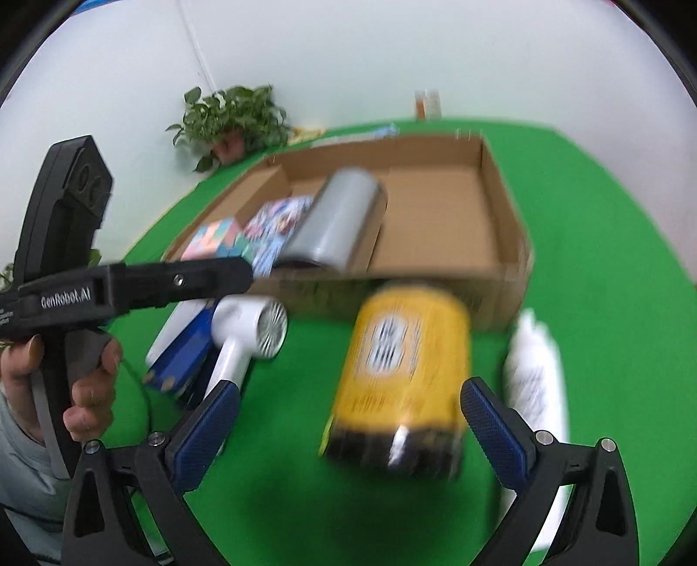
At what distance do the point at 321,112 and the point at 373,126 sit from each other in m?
0.236

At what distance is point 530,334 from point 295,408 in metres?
0.225

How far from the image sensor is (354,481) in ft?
0.608

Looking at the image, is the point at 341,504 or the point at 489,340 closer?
the point at 341,504

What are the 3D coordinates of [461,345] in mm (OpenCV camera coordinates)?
(79, 30, 175)

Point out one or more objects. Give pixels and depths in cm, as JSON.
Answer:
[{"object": "white hair dryer", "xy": [253, 331], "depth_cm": 25.0}, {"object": "silver tin", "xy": [340, 222], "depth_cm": 28.6}, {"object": "potted plant", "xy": [231, 122], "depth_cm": 82.3}, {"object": "white bottle", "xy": [536, 370], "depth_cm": 17.2}, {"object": "yellow can", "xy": [405, 362], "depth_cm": 15.7}, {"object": "picture book", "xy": [279, 222], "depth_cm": 39.2}]

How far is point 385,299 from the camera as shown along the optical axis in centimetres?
19.7

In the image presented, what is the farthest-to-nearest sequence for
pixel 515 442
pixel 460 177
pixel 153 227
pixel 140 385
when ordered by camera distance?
pixel 153 227
pixel 460 177
pixel 140 385
pixel 515 442

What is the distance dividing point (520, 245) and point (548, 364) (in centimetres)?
11.1

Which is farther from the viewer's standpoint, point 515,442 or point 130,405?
point 130,405

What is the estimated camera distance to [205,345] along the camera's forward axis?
10.55 inches

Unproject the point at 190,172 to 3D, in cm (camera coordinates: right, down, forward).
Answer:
(-67.8, -55.7, 92.2)

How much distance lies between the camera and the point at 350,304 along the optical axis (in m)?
0.260

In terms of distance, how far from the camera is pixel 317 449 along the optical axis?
0.210 m

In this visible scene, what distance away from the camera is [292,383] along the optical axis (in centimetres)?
25.6

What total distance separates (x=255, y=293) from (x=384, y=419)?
212 mm

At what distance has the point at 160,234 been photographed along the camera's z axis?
0.681 m

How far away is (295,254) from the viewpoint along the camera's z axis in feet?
0.900
